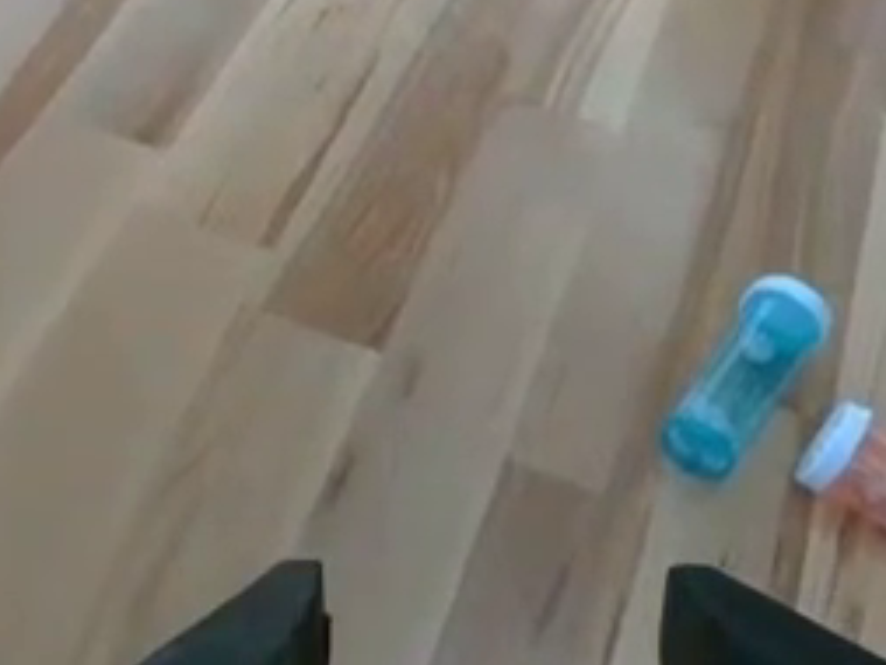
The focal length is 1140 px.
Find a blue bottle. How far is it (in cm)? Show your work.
Pixel: (744, 376)
Endpoints: (680, 467), (806, 286)
Apparent size = √((806 - 680)² + (467 - 286)²) = 221 px
Real size ≈ 6.6 cm
Depth = focal length × real size / apparent size = 1140 × 6.6 / 221 = 34.0 cm
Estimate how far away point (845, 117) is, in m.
0.41
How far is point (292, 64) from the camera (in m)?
0.39
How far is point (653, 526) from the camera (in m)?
0.32
